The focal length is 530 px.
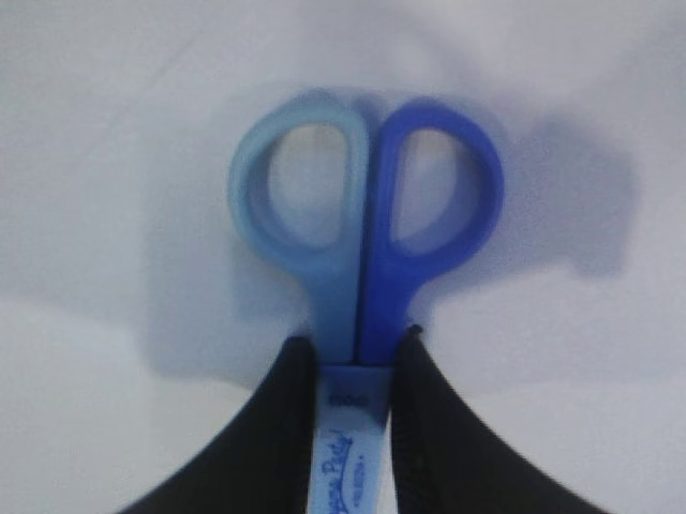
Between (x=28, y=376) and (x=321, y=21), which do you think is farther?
(x=28, y=376)

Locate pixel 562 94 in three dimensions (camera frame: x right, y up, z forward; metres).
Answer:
(0.038, 0.025, 0.093)

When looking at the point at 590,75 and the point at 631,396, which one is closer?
the point at 590,75

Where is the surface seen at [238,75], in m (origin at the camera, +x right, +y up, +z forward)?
(-0.018, 0.028, 0.090)

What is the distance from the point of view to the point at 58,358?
0.112m

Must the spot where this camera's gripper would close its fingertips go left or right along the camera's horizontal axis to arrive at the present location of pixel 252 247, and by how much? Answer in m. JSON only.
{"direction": "left", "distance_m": 0.019}

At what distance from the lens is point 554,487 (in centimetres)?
6.7

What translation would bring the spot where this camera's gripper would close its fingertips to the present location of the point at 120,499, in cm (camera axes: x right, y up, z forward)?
(-5.6, -3.1, 0.7)

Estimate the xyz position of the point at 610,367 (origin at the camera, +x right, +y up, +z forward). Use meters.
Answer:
(0.059, -0.028, 0.117)

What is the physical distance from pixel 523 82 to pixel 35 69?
83 mm

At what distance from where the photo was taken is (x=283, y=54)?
0.292 ft

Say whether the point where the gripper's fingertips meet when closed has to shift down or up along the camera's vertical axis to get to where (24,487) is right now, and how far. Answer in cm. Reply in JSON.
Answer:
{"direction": "down", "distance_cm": 2.7}

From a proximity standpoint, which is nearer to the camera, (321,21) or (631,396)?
(321,21)

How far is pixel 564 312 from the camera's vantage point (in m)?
0.111

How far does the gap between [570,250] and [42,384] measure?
114 mm

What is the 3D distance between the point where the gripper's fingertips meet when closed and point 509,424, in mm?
38

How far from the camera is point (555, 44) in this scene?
0.295 feet

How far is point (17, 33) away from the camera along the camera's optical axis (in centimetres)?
8.7

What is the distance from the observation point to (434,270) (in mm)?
102

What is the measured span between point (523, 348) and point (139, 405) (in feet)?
0.278

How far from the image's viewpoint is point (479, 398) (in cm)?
12.0

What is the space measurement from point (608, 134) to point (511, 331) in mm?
44

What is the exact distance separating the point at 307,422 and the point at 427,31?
6.7 cm

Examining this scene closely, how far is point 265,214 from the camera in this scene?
0.330ft
